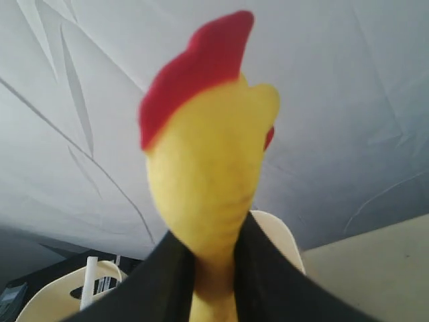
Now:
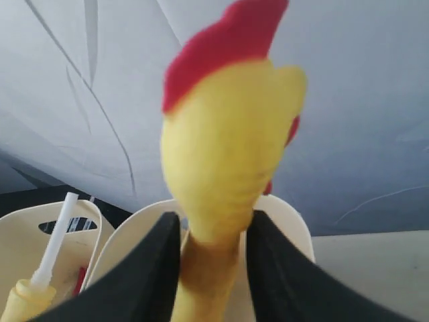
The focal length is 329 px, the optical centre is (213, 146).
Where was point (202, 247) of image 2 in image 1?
moved
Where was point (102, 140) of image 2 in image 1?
[112, 202]
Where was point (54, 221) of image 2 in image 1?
[82, 286]
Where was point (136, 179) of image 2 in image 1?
[151, 230]
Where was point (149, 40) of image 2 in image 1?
[132, 110]
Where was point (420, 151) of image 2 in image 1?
[395, 147]
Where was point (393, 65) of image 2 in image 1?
[341, 83]
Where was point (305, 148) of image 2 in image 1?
[293, 168]
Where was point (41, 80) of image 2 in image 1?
[50, 163]
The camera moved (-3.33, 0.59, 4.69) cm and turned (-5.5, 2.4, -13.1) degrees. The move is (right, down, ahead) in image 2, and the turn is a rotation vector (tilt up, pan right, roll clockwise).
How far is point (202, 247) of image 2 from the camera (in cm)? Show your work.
Same point in image 1: it moved, so can't triangulate
Estimated depth ≈ 9.9 cm
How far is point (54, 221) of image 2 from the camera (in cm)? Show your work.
Same point in image 1: (82, 286)
Lens distortion: small
Corrected for the turn = (82, 286) rotated by (5.5, -2.4, 13.1) degrees = (46, 219)
Disparity in x = 46 − 54 = -8 px, too small to triangulate
Estimated depth ≈ 37.8 cm
